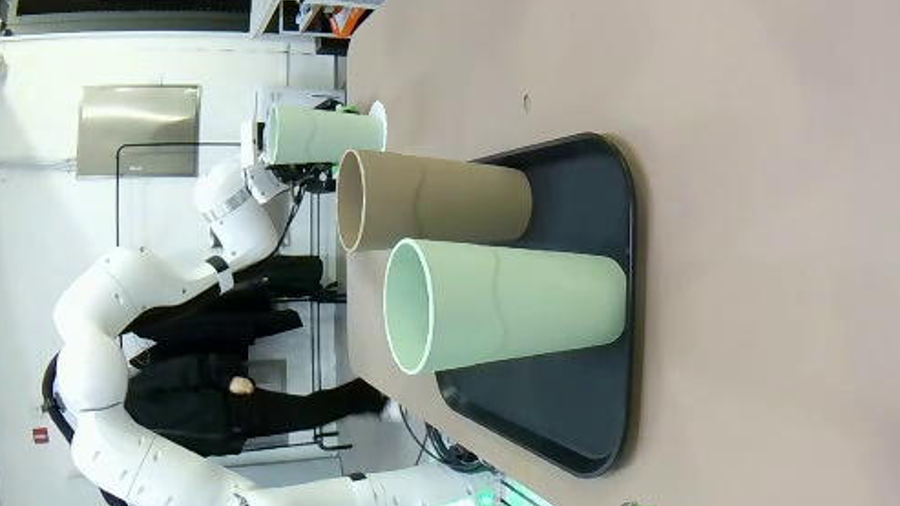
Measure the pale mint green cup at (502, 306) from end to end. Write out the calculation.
Real span ≈ 16.9 cm
Opposite edges: (384, 306), (625, 306)
Span in pixels = 625 - 384 = 241 px
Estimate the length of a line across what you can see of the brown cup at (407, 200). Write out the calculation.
Real span ≈ 16.9 cm
Opposite edges: (336, 200), (530, 200)
Span in pixels = 530 - 336 = 194 px
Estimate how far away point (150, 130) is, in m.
3.823
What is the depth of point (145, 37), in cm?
372.4
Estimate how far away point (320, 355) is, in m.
4.443
